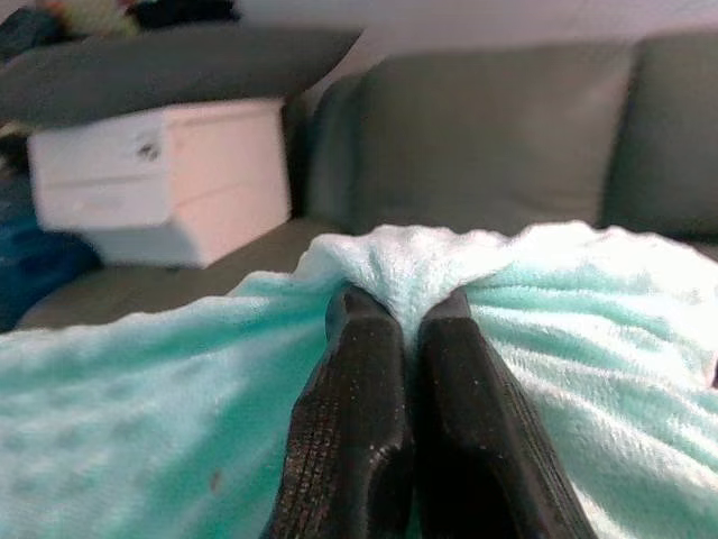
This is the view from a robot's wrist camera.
[request] What's the range from the camera to the spot at pixel x=638, y=130? Give it in mm. Just the number.
[reply] 818
[request] Where along the depth axis is the spot at pixel x=18, y=442, counting from the camera? Give it in mm. Just the number.
[reply] 118
[request] Between the spot at pixel x=305, y=295 and the spot at pixel x=135, y=142, which is at greater depth?
[reply] spot at pixel x=135, y=142
[request] Estimate how far from the lens the spot at pixel x=580, y=349 is. Give it in mm. Just the number.
[reply] 100
[request] Checking: how far is the spot at pixel x=21, y=428 from my camera right now? Give it in mm. Just the number.
[reply] 122
[request] Now find how far the spot at pixel x=305, y=295 is from the spot at pixel x=21, y=428. Give it in mm. Just the number.
[reply] 88
[request] Work out how far the spot at pixel x=163, y=233 is from the camera's viewpoint. Give it in mm. Just the number.
[reply] 865
[request] Any idea how far the spot at pixel x=163, y=233 is from the spot at pixel x=638, y=130? Give it in mm. Just the number.
[reply] 915
